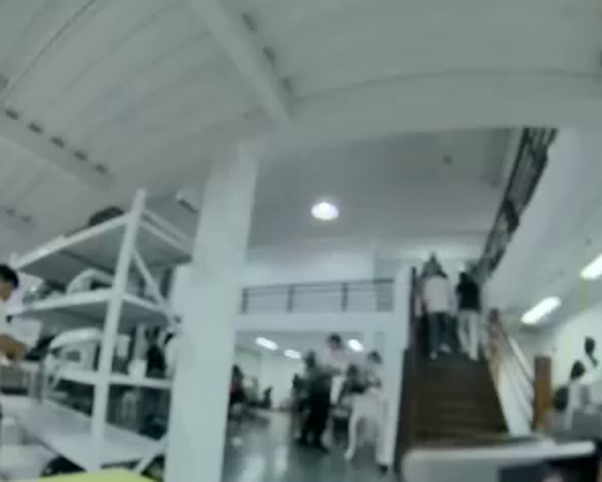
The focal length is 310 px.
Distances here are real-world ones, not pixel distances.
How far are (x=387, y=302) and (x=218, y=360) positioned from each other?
20.496 ft

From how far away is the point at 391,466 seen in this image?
2385mm

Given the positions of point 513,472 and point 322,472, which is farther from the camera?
point 322,472

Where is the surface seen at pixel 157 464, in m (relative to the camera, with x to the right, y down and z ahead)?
(-0.900, 1.340, 1.418)

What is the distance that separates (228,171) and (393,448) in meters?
2.824

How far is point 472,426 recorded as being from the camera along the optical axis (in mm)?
3028

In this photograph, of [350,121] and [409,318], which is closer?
[350,121]

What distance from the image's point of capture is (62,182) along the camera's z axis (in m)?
2.857

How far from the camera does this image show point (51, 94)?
1904mm

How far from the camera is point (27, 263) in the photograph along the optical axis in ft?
6.750

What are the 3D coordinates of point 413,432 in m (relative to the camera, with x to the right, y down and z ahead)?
(1.242, 1.892, 2.679)

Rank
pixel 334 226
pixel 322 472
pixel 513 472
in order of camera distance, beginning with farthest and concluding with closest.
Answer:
pixel 334 226 → pixel 322 472 → pixel 513 472

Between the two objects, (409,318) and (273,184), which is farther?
(273,184)

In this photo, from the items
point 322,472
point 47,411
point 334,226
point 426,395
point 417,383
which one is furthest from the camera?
point 334,226

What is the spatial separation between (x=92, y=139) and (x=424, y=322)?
4.210 meters

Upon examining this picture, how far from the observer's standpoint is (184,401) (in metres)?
1.387

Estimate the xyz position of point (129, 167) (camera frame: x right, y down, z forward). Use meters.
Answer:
(-1.574, -0.771, 2.754)

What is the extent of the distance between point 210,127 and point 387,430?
10.290 ft

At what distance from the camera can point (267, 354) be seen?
279.52 inches

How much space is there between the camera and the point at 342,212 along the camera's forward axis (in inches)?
314.57

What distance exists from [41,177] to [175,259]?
2.159 metres

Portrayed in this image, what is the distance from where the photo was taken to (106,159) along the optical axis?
2.620m

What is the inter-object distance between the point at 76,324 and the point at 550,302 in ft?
19.935
